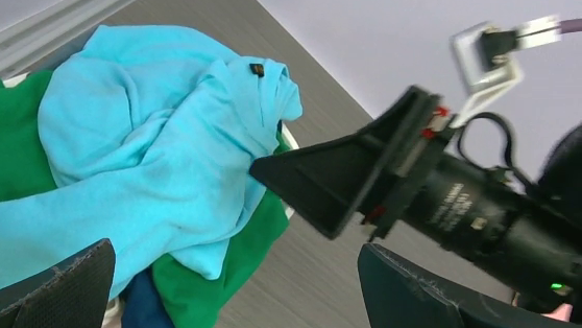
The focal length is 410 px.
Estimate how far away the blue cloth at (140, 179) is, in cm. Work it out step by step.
Actual size: about 16.0 cm
Edge pixels: (40, 111), (228, 239)
Size in pixels = sqrt((228 - 40)^2 + (239 - 111)^2) = 227 px
Depth = focal length * actual size / size in pixels = 410 * 16.0 / 227 = 28.9 cm
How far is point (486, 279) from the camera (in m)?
0.803
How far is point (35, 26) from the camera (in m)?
0.467
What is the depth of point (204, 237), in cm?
30.2
